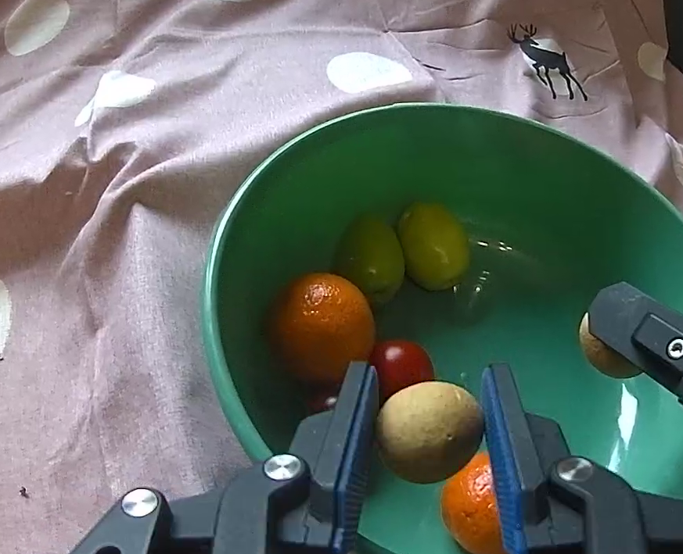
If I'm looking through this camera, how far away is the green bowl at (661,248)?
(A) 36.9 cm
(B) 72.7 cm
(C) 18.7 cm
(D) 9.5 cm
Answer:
(C) 18.7 cm
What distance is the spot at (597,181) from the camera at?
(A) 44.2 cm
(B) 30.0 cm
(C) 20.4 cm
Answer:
(C) 20.4 cm
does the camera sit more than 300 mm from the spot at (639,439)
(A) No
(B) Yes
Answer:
(A) No
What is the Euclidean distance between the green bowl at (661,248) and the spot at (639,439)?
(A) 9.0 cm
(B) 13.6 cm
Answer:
(A) 9.0 cm
